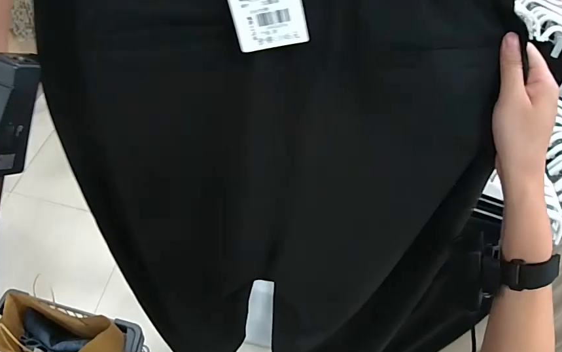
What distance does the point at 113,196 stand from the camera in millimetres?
358

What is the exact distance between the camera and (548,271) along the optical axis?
0.973 ft

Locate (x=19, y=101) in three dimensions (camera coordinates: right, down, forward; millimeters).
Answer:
(-130, -42, 170)

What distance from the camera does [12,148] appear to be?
18.1 cm

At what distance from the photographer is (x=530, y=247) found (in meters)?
0.294

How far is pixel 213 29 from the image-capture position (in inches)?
10.03

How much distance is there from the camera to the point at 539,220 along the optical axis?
0.955 feet

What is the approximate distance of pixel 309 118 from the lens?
31.1 centimetres

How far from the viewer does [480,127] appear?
0.325 metres

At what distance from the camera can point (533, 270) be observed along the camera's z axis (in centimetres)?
29.4
